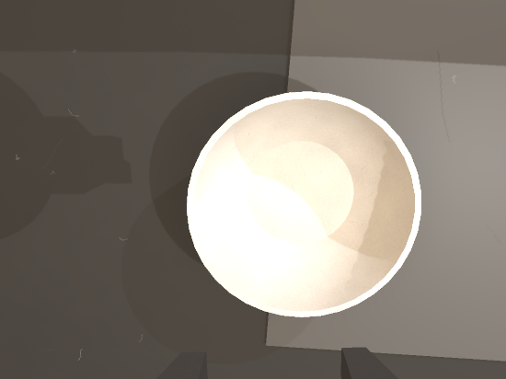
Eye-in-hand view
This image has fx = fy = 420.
Question: Relative to my fingertips, how far to the side is the bowl at (304, 204)?
Answer: right: 1.7 cm

Question: How far above or below the gripper's pointing line is the bowl at (304, 204) in the wrist camera image?
Answer: up: 0.4 cm

Question: Which is closest to the pincers, the spot at (163, 239) or the spot at (213, 157)?
Answer: the spot at (213, 157)

